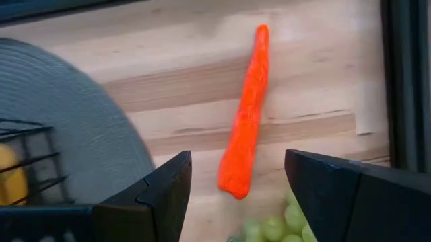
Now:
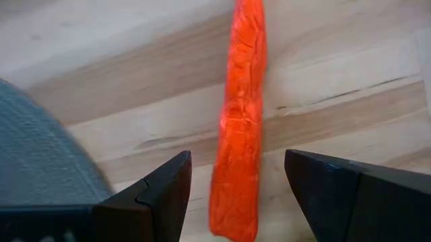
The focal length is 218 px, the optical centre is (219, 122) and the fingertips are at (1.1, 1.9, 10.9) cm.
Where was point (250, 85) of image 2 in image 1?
[255, 103]
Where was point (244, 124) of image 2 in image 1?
[249, 125]
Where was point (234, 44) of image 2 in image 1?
[248, 77]
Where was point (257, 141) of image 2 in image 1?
[255, 137]
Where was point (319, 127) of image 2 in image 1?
[293, 133]
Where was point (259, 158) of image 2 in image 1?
[255, 148]
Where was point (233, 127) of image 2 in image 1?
[242, 127]
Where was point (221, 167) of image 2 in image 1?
[231, 151]
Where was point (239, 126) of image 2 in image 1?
[246, 126]
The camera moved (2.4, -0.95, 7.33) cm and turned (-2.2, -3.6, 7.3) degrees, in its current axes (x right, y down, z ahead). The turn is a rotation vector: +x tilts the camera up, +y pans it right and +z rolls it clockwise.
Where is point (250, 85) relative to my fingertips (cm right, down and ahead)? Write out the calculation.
Same point in image 1: (255, 103)
Lens distortion: small
With the camera's turn undone = (255, 103) rotated by (2.2, 3.6, -7.3) degrees = (266, 89)
Shift in x = 266 - 250 = 16 px
Pixels from centre = 266 - 219 = 47 px
Depth = (focal length · move right - pixels from centre · move ahead) / shift = (218 · 2.4 - 47 · 7.33) / 16 = (523.2 - 344.51) / 16 = 178.69 / 16 = 11.2 cm
Right of the camera = (x - centre x) · depth / focal length = (250 - 219) · 11.2 / 218 = 1.6 cm
Down from the camera = (y - centre y) · depth / focal length = (85 - 122) · 11.2 / 218 = -1.9 cm
Offset = (right, down, depth) - fingertips = (1.6, -1.9, 11.2) - (1.1, 1.9, 10.9) = (0.5, -3.8, 0.3) cm
Between the fingers? no
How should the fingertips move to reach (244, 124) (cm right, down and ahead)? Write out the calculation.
Same point in image 1: (249, 125)
Lens distortion: small
With the camera's turn undone = (249, 125) rotated by (2.2, 3.6, -7.3) degrees = (263, 112)
Shift in x = 263 - 244 = 19 px
Pixels from centre = 263 - 219 = 44 px
Depth = (focal length · move right - pixels from centre · move ahead) / shift = (218 · 2.4 - 44 · 7.33) / 19 = (523.2 - 322.52) / 19 = 200.68 / 19 = 10.6 cm
Right of the camera = (x - centre x) · depth / focal length = (244 - 219) · 10.6 / 218 = 1.2 cm
Down from the camera = (y - centre y) · depth / focal length = (124 - 122) · 10.6 / 218 = 0.1 cm
Offset = (right, down, depth) - fingertips = (1.2, 0.1, 10.6) - (1.1, 1.9, 10.9) = (0.1, -1.8, -0.3) cm
Between the fingers? maybe
